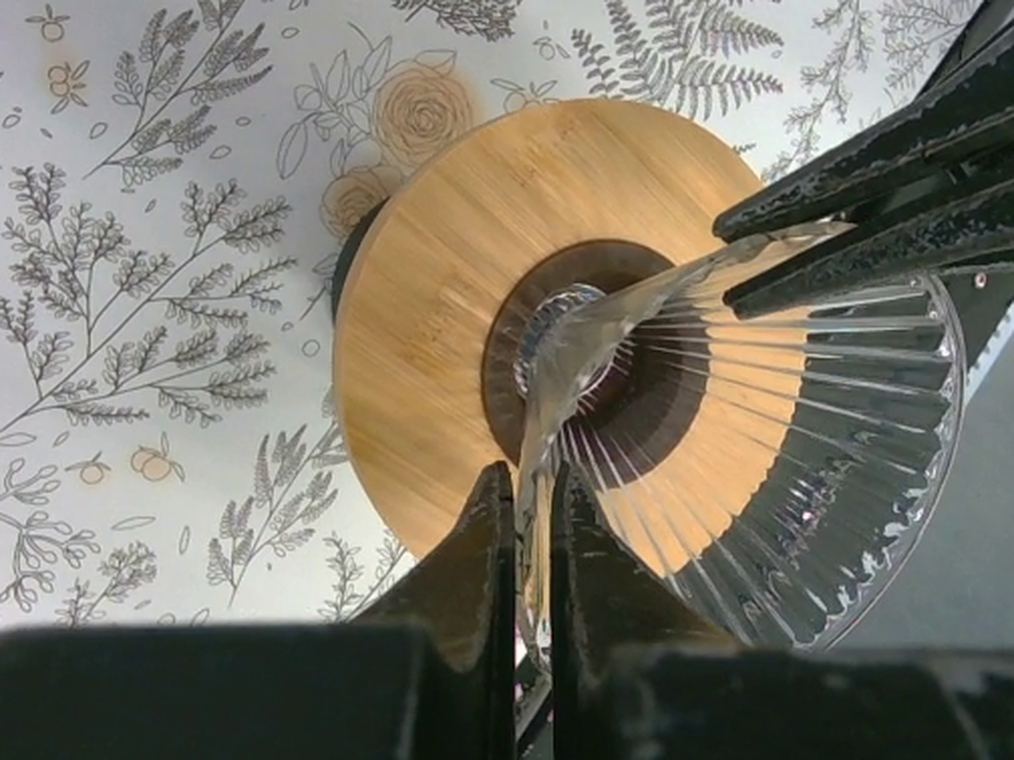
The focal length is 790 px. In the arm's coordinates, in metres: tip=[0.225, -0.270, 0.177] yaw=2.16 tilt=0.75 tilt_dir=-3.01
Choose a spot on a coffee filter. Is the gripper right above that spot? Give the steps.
Coffee filter: at (779, 445)
Where the gripper would land: (497, 454)
Error right in the image: about 0.071 m
Error up in the image: about -0.005 m
Image right, in the arm's axes = (cos(yaw), sin(yaw)) = (cos(2.16), sin(2.16)) = (-0.556, 0.831)
Image up, in the arm's axes = (-sin(yaw), cos(yaw)) = (-0.831, -0.556)
Move = error right * image right + error up * image up = 0.071 * (-0.556, 0.831) + (-0.005) * (-0.831, -0.556) = (-0.035, 0.062) m
Goal = tip + move = (0.225, -0.270) + (-0.035, 0.062) = (0.190, -0.208) m
Length of the move = sqrt((-0.035)^2 + 0.062^2) = 0.071 m
Lined up (within 0.02 m)? 0.071 >= 0.02, so no
